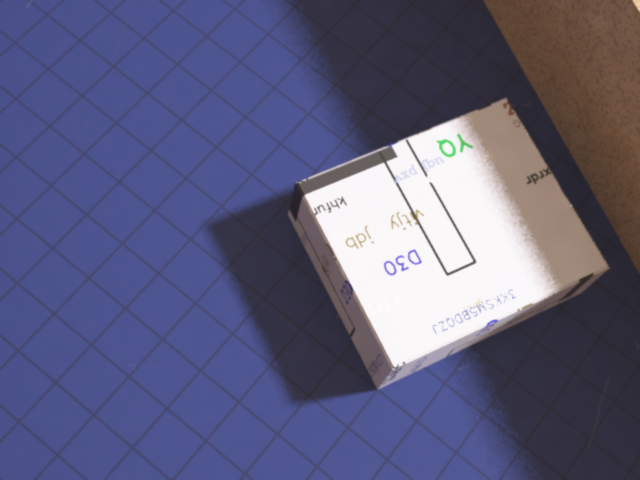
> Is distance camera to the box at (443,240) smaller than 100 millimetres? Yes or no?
no
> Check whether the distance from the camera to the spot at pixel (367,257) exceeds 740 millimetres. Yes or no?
no
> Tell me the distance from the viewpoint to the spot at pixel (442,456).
322 millimetres
